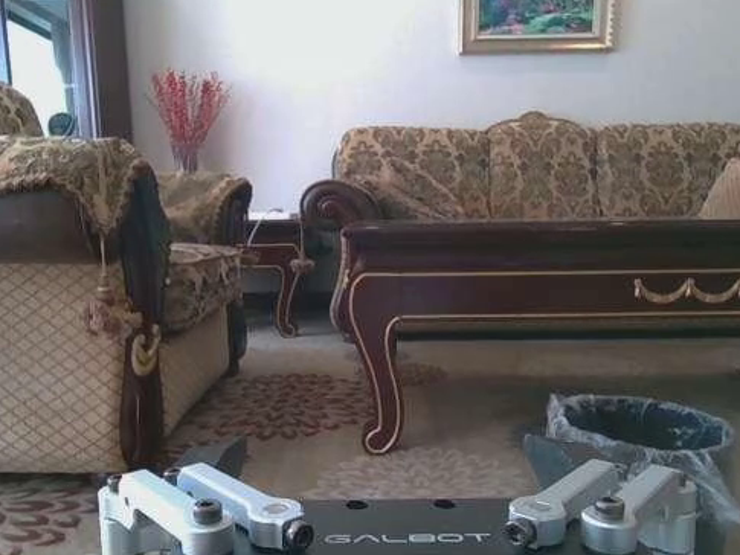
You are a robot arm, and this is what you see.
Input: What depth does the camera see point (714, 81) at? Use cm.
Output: 326.1 centimetres
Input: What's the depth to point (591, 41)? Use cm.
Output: 324.4 centimetres
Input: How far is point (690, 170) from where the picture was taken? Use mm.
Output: 2967 millimetres
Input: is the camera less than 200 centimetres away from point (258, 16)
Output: nope
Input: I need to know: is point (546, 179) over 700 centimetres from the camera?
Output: nope
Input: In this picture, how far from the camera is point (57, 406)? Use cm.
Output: 109.6 centimetres
